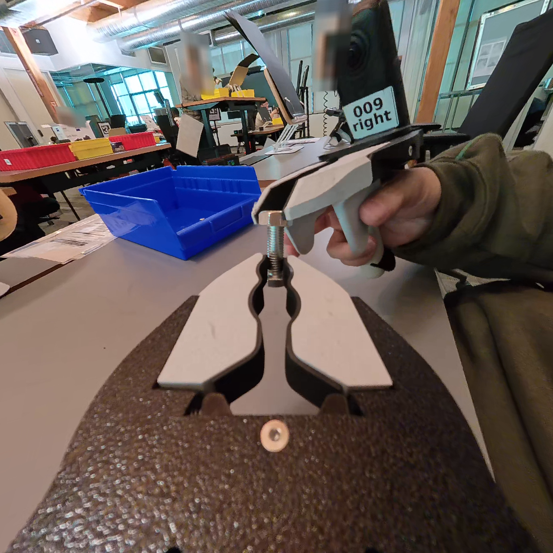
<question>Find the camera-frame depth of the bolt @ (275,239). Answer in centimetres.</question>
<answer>I'd say 12 cm.</answer>
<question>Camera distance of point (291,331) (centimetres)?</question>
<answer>Looks like 8 cm.</answer>
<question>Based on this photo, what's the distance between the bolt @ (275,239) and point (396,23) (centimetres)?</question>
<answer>Roughly 730 cm in a straight line.</answer>
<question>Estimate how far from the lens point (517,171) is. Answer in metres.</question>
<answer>Roughly 0.19 m.</answer>
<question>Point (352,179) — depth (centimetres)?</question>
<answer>It's roughly 12 cm from the lens.</answer>
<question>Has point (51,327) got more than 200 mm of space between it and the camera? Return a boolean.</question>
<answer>true</answer>
